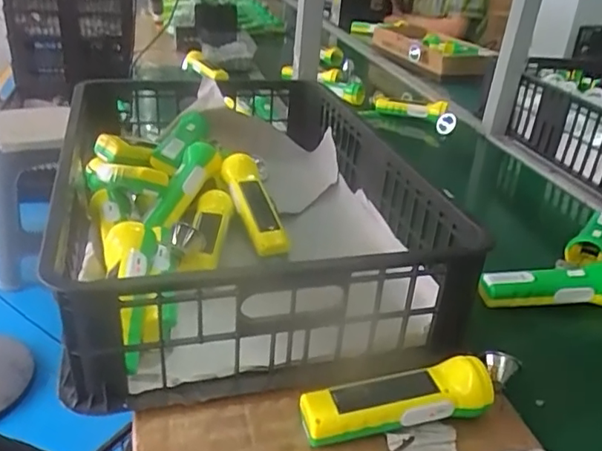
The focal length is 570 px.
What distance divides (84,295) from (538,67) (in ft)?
4.311

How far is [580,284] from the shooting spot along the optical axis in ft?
2.250

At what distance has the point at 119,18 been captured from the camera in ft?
8.363

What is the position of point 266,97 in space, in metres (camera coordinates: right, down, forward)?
(-0.061, -0.222, 0.996)

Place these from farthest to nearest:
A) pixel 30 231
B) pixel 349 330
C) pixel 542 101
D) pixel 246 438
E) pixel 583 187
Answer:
pixel 30 231, pixel 542 101, pixel 583 187, pixel 349 330, pixel 246 438

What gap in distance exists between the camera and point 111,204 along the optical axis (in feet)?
2.254

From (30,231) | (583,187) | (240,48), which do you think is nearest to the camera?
(583,187)

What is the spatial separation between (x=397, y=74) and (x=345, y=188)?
92.8 centimetres

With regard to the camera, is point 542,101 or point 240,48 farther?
point 240,48

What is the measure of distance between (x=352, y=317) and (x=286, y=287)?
8.9 cm

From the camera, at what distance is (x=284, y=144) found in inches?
39.76

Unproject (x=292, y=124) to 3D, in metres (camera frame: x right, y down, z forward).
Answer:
(-0.014, -0.174, 0.986)

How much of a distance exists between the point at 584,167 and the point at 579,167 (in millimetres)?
22

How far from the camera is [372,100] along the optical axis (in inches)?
51.14

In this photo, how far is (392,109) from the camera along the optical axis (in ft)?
4.277

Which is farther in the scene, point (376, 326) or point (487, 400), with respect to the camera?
point (376, 326)

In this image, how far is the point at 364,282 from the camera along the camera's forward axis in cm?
49.7

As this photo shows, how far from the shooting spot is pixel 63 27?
2.514 m

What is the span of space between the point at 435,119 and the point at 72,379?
3.341 ft

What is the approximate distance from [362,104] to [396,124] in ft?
0.349

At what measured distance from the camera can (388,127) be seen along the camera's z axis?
1400mm

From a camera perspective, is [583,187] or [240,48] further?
[240,48]

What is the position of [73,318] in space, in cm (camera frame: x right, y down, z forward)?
(-17.2, 7.0, 43.3)
